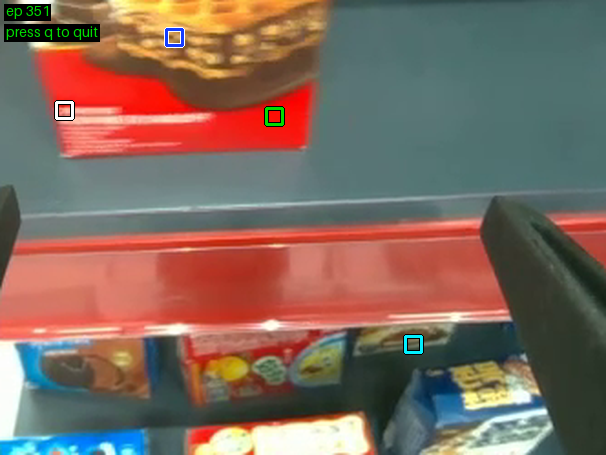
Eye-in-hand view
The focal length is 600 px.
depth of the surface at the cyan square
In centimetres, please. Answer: 60.8 cm
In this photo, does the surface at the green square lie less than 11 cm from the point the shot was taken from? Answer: no
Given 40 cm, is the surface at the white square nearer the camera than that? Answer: yes
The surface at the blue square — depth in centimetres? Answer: 19.6 cm
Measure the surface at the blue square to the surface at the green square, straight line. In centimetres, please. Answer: 4.8 cm
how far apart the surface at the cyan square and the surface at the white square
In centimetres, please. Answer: 47.0 cm
